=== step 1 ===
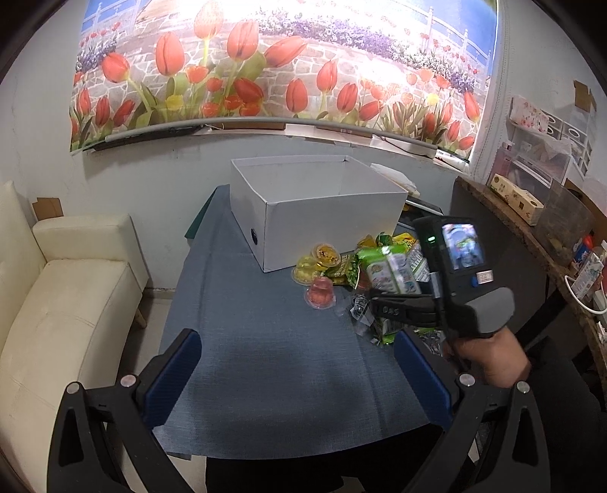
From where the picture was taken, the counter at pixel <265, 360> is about 25 cm away.
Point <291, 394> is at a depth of 23 cm.
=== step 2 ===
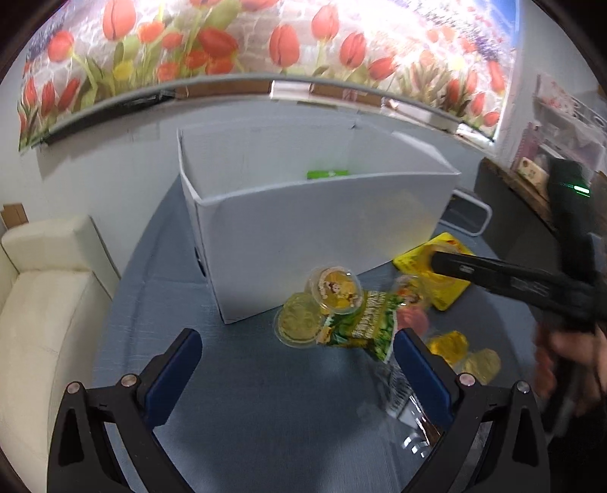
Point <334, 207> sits 16 cm from the camera.
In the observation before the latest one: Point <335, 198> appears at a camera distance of 33 cm.
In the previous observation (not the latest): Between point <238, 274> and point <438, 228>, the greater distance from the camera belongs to point <238, 274>.
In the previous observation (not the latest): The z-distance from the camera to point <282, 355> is 26 cm.
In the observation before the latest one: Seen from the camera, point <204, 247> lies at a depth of 39 cm.
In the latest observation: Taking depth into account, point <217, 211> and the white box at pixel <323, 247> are 9 cm apart.
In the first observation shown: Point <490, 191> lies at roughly 67 cm from the camera.
